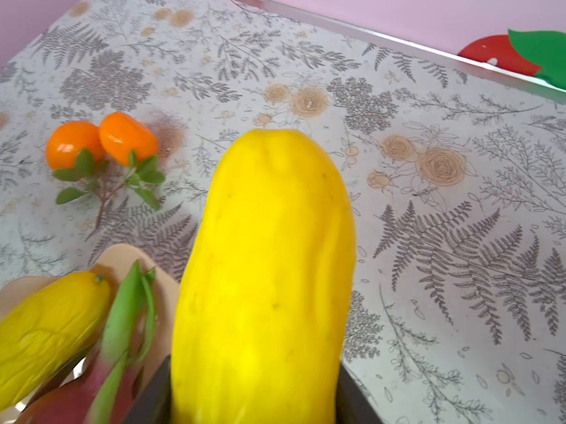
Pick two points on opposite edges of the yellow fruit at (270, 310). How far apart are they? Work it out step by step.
Real span ≈ 4.3 cm
Endpoints: (179, 301), (346, 318)
Apparent span = √((346 − 179)² + (318 − 301)²) = 168 px
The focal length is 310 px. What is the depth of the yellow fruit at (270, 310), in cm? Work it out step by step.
Depth = focal length × real span / apparent span = 310 × 4.3 / 168 = 7.9 cm
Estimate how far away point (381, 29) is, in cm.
39.4
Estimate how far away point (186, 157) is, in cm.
36.0
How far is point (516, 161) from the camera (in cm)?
28.0
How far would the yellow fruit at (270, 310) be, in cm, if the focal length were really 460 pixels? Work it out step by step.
Depth = focal length × real span / apparent span = 460 × 4.3 / 168 = 11.8 cm
